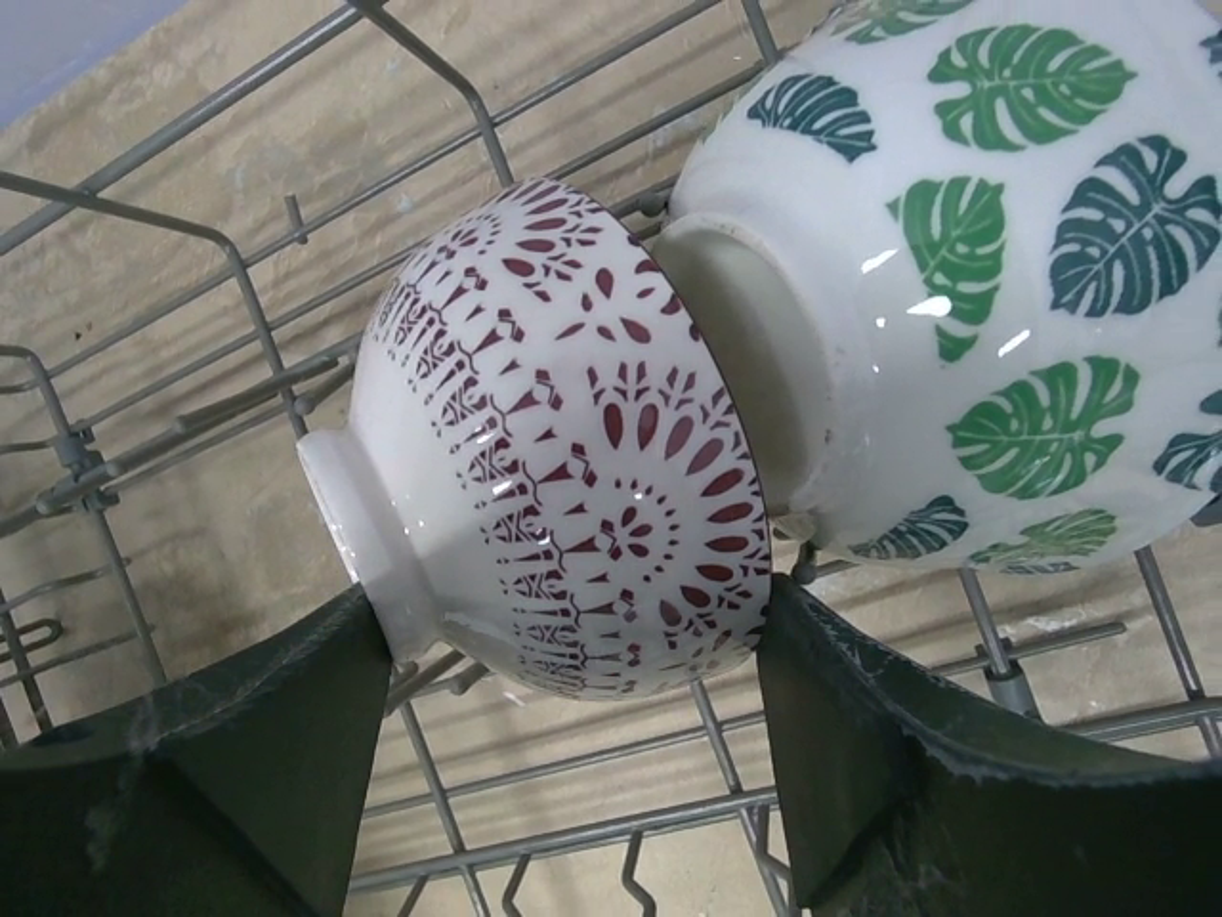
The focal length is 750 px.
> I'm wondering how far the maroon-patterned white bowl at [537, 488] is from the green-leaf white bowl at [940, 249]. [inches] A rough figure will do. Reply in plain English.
3 inches
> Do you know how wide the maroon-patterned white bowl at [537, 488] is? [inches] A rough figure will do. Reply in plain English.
About 3 inches.
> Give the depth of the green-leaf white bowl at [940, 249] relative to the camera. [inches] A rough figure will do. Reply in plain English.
Looks like 4 inches.
